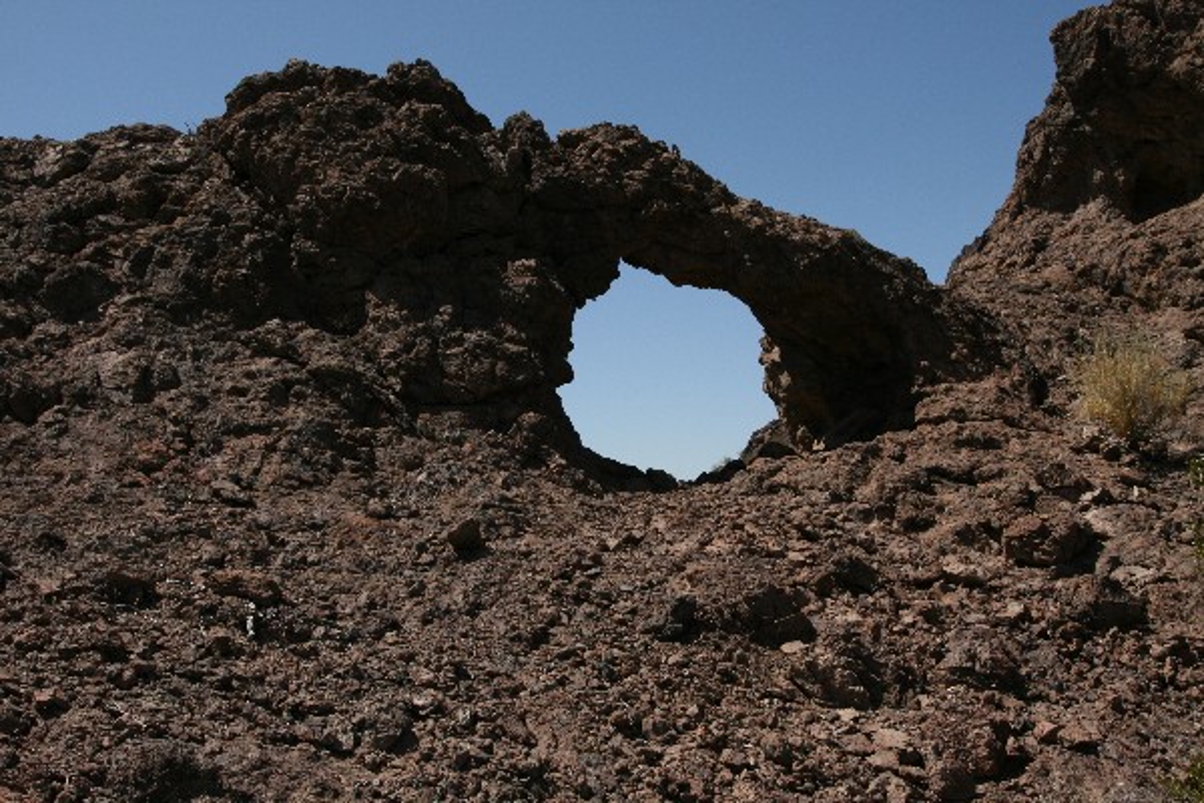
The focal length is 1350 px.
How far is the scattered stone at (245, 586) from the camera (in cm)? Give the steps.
Edges: (205, 577), (285, 600)
Actual span ≈ 39.3 cm
Span in the image = √((285 − 205)² + (600 − 577)²) = 83 px
Distance = focal length × actual span / span in the image = 1350 × 39.3 / 83 = 639.2 cm
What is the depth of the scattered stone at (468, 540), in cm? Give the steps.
Edges: (465, 518), (465, 558)
Actual span ≈ 20.6 cm
Span in the image = 558 − 518 = 40 px
Distance = focal length × actual span / span in the image = 1350 × 20.6 / 40 = 695.3 cm
